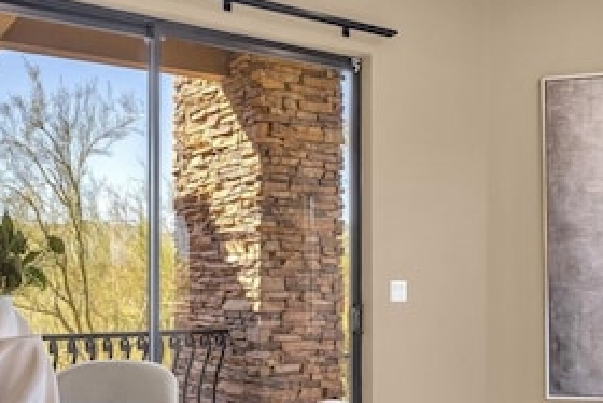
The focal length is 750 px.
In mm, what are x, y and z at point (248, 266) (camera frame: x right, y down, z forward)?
(-281, 341, 3868)

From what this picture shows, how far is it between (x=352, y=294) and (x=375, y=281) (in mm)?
150

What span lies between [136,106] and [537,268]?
8.48ft

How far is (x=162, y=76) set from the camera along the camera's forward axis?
11.5 feet

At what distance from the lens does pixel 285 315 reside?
13.1 feet

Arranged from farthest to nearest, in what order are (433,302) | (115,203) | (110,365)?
(433,302) → (115,203) → (110,365)

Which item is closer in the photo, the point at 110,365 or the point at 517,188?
the point at 110,365

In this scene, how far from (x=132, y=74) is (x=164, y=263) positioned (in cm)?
88

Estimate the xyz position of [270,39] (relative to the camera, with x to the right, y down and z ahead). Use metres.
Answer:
(-0.17, -0.80, 3.86)

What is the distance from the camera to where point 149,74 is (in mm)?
3445

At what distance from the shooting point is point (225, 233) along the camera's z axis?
3.75 metres

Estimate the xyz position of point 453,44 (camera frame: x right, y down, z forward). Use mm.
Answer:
(864, -901, 4612)

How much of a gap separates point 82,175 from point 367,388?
1.92 meters

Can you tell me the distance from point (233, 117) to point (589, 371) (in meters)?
2.50

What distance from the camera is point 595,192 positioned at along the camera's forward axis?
14.8 feet

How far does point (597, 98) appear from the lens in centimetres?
458

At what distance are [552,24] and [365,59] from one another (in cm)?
124

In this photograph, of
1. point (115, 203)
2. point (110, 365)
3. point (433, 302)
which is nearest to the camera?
point (110, 365)

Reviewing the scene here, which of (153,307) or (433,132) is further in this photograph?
(433,132)

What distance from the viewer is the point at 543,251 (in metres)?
4.58

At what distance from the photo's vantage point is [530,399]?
14.8 feet

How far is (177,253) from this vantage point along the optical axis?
3467mm

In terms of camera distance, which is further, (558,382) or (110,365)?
(558,382)
